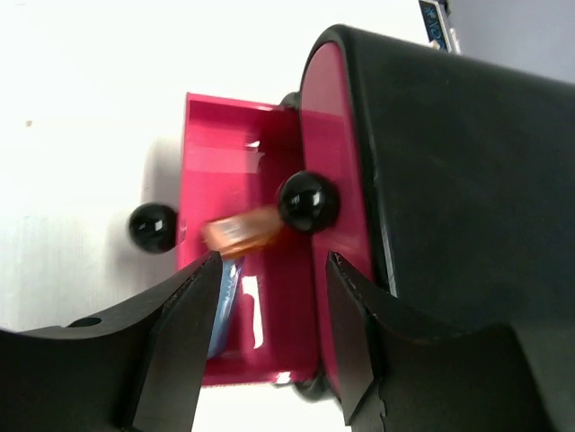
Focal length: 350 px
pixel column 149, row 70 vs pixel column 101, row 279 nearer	pixel column 101, row 279
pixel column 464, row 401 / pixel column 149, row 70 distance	0.360 m
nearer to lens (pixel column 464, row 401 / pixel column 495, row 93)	pixel column 464, row 401
